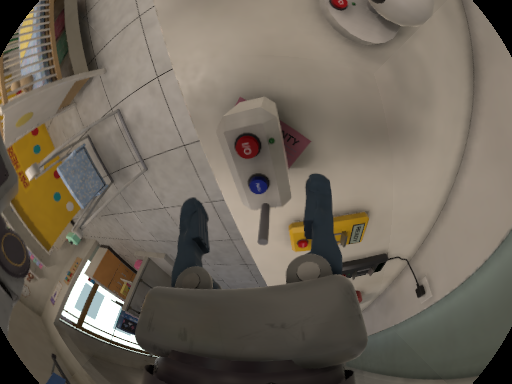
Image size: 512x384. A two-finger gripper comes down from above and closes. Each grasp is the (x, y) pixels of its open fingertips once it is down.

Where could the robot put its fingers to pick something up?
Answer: [[221, 164], [294, 151]]

